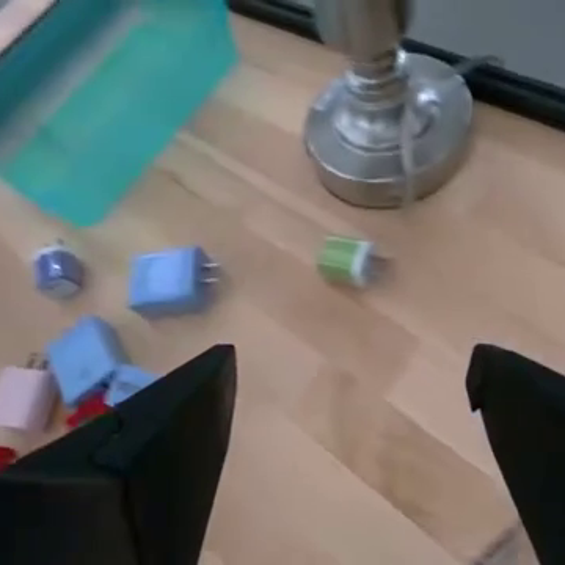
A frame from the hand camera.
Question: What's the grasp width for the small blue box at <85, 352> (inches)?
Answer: 2.0

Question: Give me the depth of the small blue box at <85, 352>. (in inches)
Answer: 14.8

